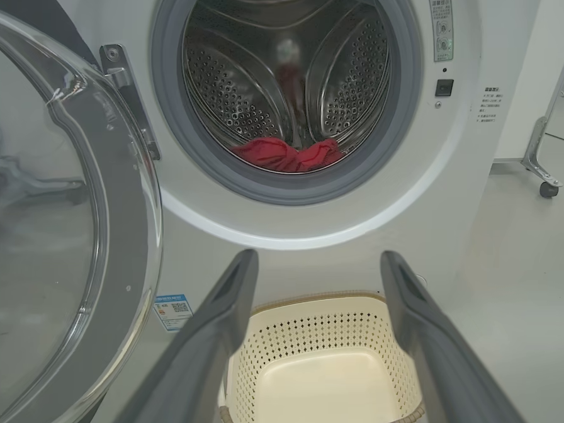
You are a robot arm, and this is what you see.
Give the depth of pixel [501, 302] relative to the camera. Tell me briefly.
It's roughly 0.615 meters from the lens.
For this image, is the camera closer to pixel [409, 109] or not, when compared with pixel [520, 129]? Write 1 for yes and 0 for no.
1
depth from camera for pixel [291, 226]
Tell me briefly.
Close to 0.489 meters.
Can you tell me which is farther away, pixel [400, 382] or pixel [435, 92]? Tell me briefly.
I'd go with pixel [400, 382].
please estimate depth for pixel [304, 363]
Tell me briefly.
Its depth is about 0.548 meters.
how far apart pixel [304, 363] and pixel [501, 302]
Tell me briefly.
It comes to 0.464 meters.
